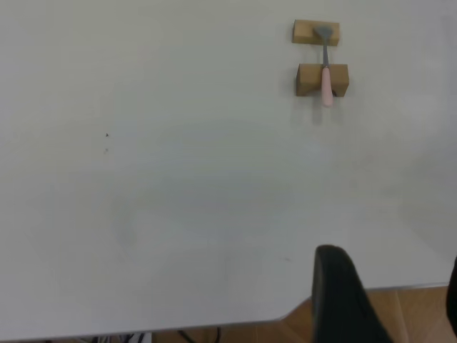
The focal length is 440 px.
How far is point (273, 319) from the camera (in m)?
0.434
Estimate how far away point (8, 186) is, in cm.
50.0
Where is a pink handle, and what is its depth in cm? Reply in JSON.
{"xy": [327, 96], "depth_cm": 50.6}
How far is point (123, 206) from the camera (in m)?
0.488
